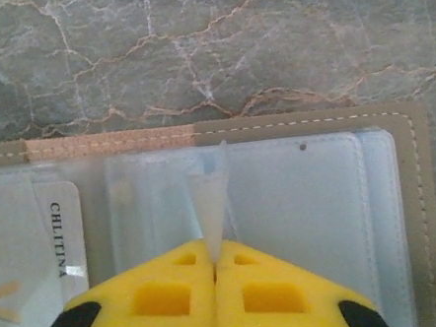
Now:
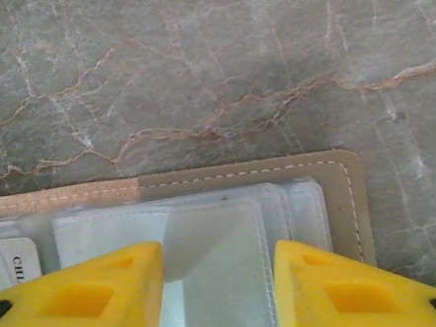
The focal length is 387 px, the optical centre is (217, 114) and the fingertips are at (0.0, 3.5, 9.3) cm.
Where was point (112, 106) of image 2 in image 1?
[243, 59]
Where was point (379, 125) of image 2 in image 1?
out of view
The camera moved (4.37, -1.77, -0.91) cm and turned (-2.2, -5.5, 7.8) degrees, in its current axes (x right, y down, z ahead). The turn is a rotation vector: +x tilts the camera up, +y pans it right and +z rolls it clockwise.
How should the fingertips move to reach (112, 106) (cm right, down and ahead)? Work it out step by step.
In image 1: (243, 59)
Lens distortion: small
With the camera's turn undone = (243, 59) rotated by (2.2, 5.5, -7.8) degrees = (272, 38)
Parallax in x = 272 − 112 = 160 px
Pixels from centre = 272 − 217 = 55 px
Depth = (focal length × move right − pixels from centre × move ahead) / parallax = (387 × 4.37 − 55 × (-0.91)) / 160 = (1691.19 − (-50.05)) / 160 = 1741.24 / 160 = 10.9 cm
Right of the camera = (x − centre x) × depth / focal length = (112 − 217) × 10.9 / 387 = -3.0 cm
Down from the camera = (y − centre y) × depth / focal length = (106 − 114) × 10.9 / 387 = -0.2 cm
From the fingertips = (right, down, depth) − fingertips = (-3.0, -0.2, 10.9) − (0.0, 3.5, 9.3) = (-3.0, -3.7, 1.6) cm
Between the fingers? no
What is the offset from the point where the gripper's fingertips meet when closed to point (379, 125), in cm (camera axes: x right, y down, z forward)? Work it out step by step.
In image 1: out of view, so can't triangulate
Estimated depth ≈ 9.9 cm
Right of the camera = (x − centre x) × depth / focal length = (379 − 217) × 9.9 / 387 = 4.1 cm
Down from the camera = (y − centre y) × depth / focal length = (125 − 114) × 9.9 / 387 = 0.3 cm
From the fingertips = (right, down, depth) − fingertips = (4.1, 0.3, 9.9) − (0.0, 3.5, 9.3) = (4.1, -3.2, 0.6) cm
Between the fingers? no
